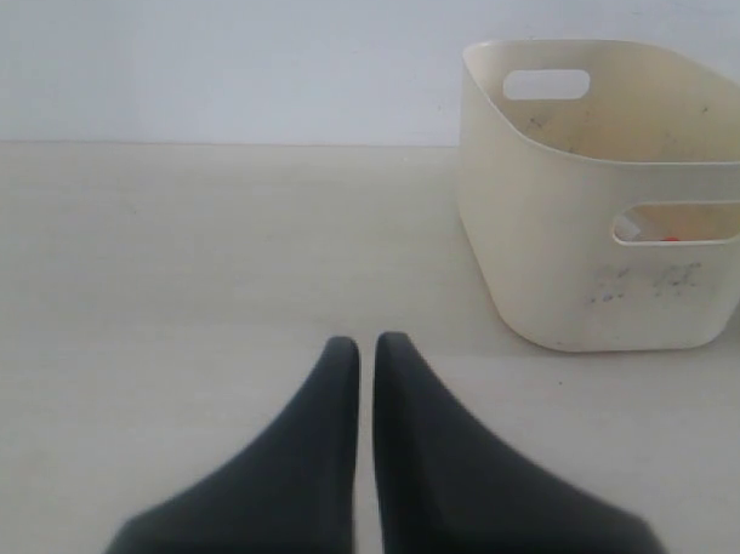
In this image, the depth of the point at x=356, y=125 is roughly 67.2 centimetres.
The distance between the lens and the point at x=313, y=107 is 65.7 centimetres.
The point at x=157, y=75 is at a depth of 63.8 centimetres.
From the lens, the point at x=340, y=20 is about 60.2 centimetres away.
